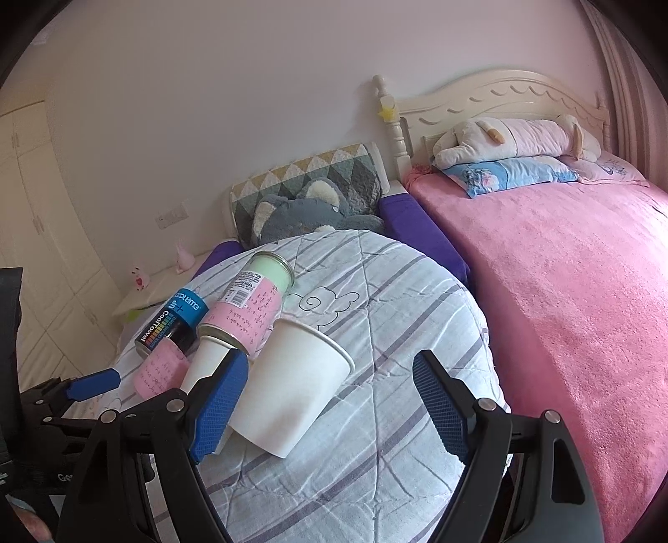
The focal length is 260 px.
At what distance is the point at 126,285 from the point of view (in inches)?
62.68

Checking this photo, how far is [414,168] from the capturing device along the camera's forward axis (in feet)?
3.574

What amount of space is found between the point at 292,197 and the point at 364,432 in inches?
40.36

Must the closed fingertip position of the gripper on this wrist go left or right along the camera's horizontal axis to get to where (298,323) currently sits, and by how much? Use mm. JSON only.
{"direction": "left", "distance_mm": 22}

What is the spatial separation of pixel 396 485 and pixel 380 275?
0.239m

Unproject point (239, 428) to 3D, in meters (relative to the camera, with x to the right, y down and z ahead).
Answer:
(-0.057, 0.091, 0.140)

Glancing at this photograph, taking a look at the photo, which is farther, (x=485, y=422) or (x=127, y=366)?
(x=127, y=366)

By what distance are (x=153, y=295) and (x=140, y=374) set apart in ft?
4.278

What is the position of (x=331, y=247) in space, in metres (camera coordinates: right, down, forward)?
(0.004, -0.064, 0.419)

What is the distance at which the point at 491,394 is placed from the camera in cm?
16.6

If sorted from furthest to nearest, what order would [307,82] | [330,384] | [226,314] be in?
[307,82], [226,314], [330,384]

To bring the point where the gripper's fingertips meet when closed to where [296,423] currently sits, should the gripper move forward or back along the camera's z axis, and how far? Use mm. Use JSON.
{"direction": "forward", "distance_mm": 22}

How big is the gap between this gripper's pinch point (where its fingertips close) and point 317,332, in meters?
0.045

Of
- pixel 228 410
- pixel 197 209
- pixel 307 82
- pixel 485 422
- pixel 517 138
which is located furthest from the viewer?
pixel 197 209

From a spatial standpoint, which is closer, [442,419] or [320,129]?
[442,419]

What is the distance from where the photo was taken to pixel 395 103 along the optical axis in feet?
2.967

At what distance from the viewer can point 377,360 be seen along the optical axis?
0.216 m

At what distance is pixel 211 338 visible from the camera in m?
0.198

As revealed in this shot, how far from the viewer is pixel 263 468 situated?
158mm

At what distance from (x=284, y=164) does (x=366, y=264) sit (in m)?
0.992

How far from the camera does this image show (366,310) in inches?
10.80

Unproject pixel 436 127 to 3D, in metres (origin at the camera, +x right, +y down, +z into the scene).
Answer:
(0.504, -0.749, 0.972)

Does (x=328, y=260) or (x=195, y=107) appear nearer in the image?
(x=328, y=260)

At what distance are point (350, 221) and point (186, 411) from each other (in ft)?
2.940

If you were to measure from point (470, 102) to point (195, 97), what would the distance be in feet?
4.489

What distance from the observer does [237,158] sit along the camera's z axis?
112.7 cm

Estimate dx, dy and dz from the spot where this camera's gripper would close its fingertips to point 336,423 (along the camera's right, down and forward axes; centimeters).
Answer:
(0.4, 6.7, 4.7)
